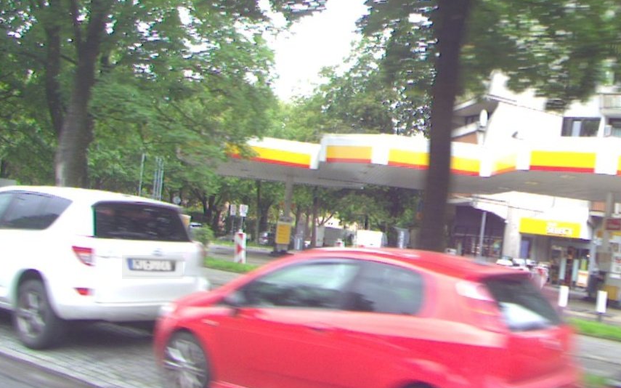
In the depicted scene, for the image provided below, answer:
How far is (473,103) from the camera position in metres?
10.3

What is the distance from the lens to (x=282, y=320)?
5.70 m

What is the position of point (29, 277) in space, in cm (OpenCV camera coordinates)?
(-296, 90, 852)

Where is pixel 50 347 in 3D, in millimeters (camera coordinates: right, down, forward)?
(-2699, 1596, 8269)

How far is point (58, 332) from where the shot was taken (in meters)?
8.05

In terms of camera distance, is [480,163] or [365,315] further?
[480,163]

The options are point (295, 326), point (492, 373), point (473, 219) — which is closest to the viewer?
point (492, 373)

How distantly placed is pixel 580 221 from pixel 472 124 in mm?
7899

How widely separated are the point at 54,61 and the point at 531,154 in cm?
1526

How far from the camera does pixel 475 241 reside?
4650cm

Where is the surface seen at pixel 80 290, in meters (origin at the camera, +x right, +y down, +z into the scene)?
(-2.23, 0.95, 7.76)

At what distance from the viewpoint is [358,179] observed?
119 feet

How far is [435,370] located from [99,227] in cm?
474

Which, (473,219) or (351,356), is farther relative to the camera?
(473,219)

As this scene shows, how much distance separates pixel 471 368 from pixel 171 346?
3.02 meters

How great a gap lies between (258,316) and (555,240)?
1452 inches

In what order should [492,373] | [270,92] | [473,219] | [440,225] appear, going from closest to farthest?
[492,373] < [440,225] < [270,92] < [473,219]

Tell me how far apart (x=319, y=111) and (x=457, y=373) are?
49.6 m

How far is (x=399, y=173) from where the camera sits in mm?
30368

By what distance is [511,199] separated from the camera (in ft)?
128

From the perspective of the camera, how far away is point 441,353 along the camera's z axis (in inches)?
184

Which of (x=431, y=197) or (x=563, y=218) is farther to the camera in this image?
(x=563, y=218)

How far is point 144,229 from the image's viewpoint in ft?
29.3
